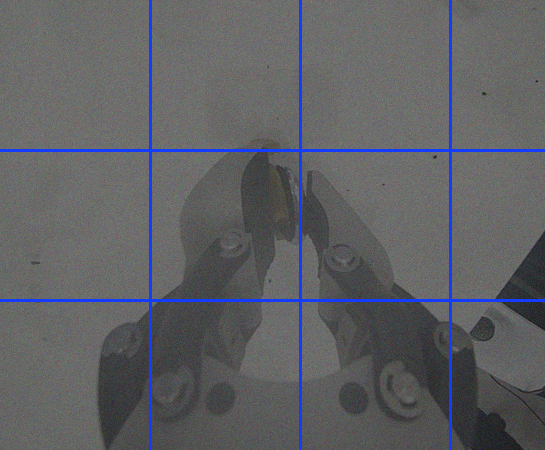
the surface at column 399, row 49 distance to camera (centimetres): 15.1
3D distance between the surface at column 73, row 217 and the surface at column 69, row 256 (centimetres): 2.3
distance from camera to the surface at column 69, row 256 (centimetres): 18.4
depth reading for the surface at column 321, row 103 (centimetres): 16.0
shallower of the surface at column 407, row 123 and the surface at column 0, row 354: surface at column 407, row 123
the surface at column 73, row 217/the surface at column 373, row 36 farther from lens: surface at column 73, row 217
